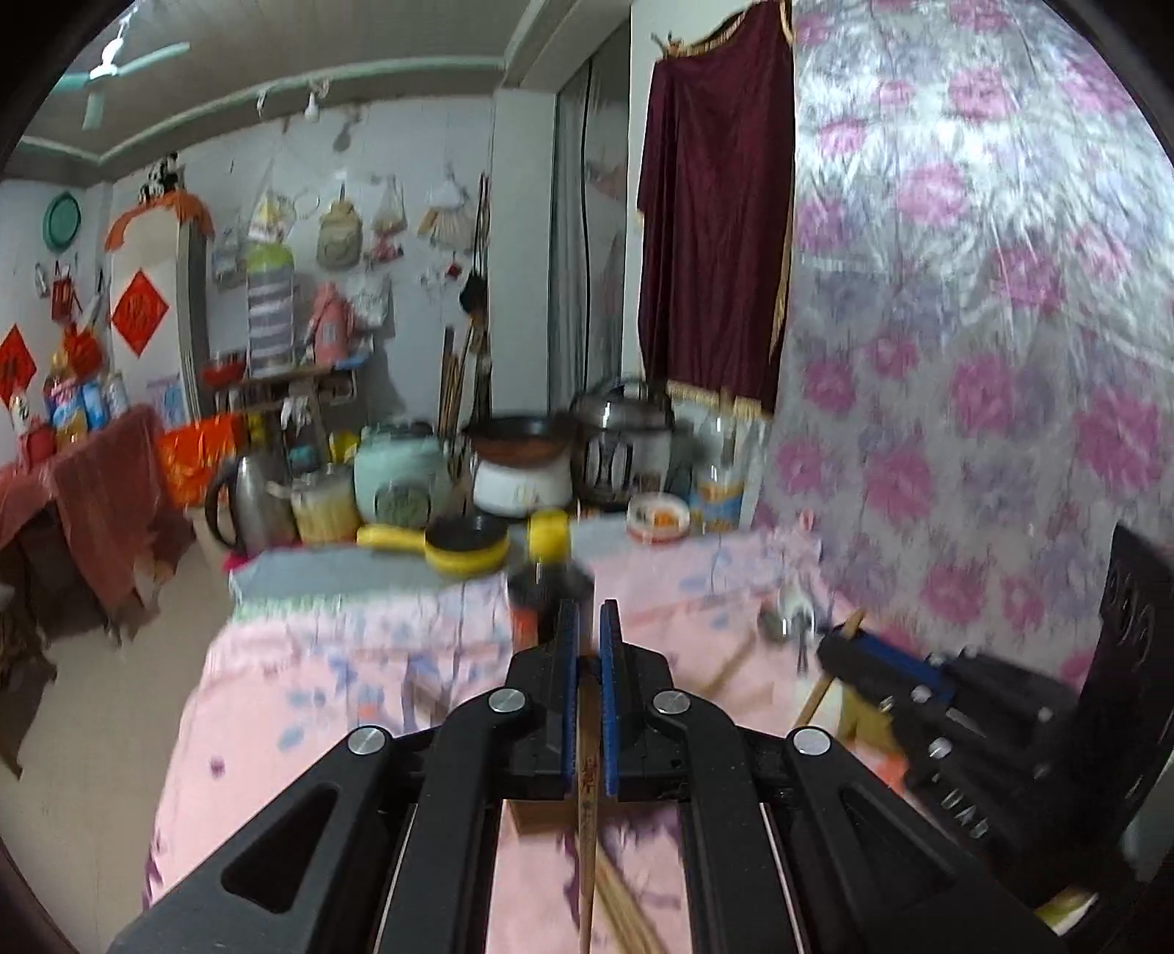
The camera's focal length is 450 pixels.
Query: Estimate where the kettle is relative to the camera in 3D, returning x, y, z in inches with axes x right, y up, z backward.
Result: (-29.0, -0.1, -29.8)
